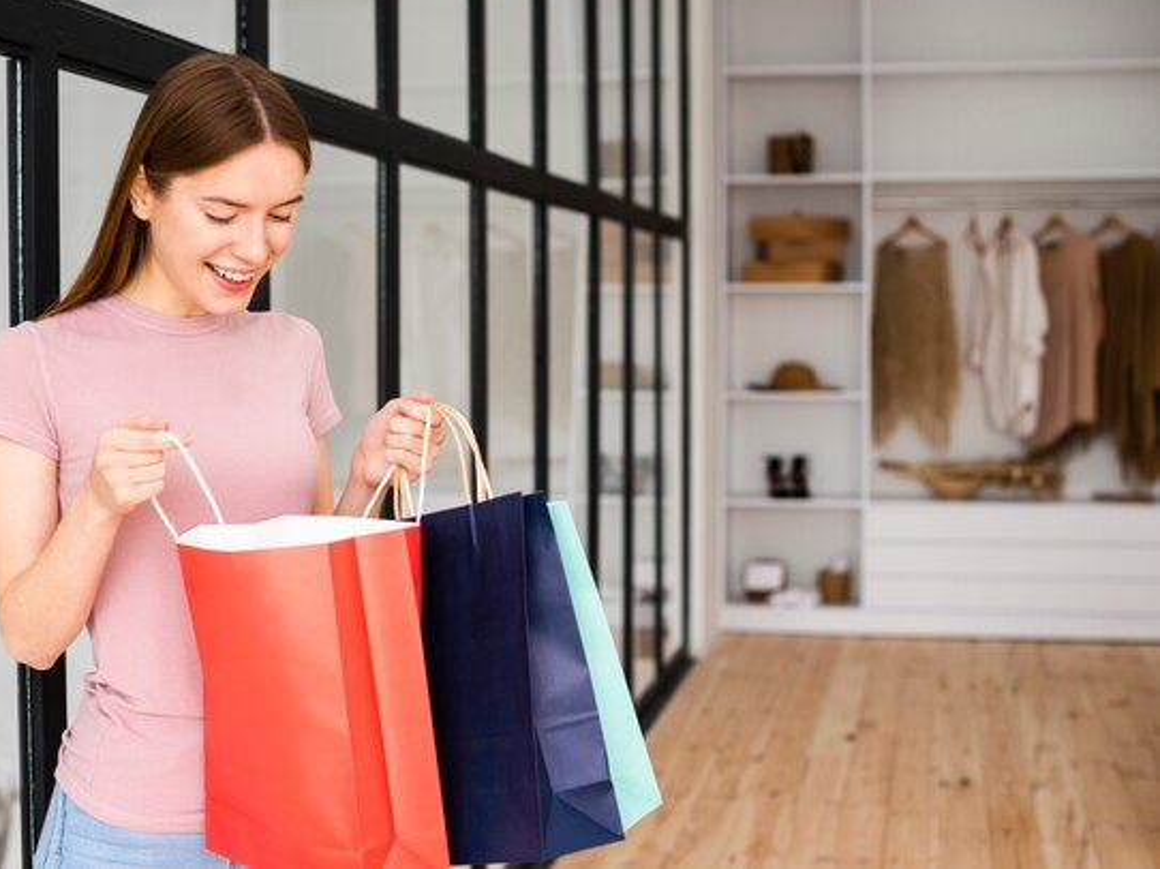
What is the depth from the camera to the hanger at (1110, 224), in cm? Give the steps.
Edge pixels: (1091, 235), (1135, 231)
Physical span parallel to the image plane ≈ 15.8 cm
Span in the image = √((1135 − 1091)² + (235 − 231)²) = 44 px
Focal length ≈ 1760 px
Distance from the camera = focal length × physical span ÷ span in the image = 1760 × 15.8 ÷ 44 = 632.0 cm
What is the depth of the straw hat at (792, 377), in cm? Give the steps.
Edge pixels: (749, 387), (835, 388)
Physical span parallel to the image plane ≈ 30.8 cm
Span in the image = √((835 − 749)² + (388 − 387)²) = 86 px
Distance from the camera = focal length × physical span ÷ span in the image = 1760 × 30.8 ÷ 86 = 630.3 cm
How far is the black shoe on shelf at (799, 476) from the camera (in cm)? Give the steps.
Edge pixels: (798, 453), (800, 498)
Physical span parallel to the image plane ≈ 16.2 cm
Span in the image = √((800 − 798)² + (498 − 453)²) = 45 px
Distance from the camera = focal length × physical span ÷ span in the image = 1760 × 16.2 ÷ 45 = 633.6 cm
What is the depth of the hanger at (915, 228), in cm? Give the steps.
Edge pixels: (883, 240), (946, 241)
Physical span parallel to the image plane ≈ 22.9 cm
Span in the image = √((946 − 883)² + (241 − 240)²) = 63 px
Distance from the camera = focal length × physical span ÷ span in the image = 1760 × 22.9 ÷ 63 = 639.7 cm
